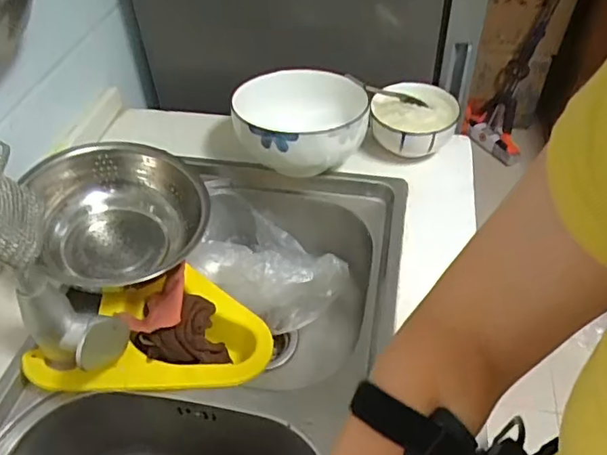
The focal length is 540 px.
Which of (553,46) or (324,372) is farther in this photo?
(553,46)

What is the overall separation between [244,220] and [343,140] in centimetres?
20.5

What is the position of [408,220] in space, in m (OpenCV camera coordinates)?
(0.142, -0.010, 0.729)

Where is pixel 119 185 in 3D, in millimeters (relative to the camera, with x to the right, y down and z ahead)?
(-242, -56, 707)

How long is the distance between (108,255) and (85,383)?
179 millimetres

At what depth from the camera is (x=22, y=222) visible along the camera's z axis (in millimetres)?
331

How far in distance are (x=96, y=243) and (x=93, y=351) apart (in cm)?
14.5

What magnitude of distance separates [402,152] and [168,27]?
1.257ft

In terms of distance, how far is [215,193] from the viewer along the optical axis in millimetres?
781

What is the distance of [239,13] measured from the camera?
0.66 metres

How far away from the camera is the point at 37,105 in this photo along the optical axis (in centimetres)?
82.1

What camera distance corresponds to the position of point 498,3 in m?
1.54

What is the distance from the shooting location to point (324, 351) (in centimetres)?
84.1

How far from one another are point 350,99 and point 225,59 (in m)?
0.23

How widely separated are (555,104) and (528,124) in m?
0.17

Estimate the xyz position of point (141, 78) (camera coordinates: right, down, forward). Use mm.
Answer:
(-305, -280, 1010)

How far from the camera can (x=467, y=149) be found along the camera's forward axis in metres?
0.79

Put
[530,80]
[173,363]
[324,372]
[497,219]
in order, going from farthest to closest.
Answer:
[530,80]
[324,372]
[173,363]
[497,219]

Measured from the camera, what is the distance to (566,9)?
185.0cm

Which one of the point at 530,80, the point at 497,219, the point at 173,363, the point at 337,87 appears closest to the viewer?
the point at 497,219

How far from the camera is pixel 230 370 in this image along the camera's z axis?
1.904ft

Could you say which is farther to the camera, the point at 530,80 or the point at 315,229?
the point at 530,80

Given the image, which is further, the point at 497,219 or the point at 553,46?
the point at 553,46
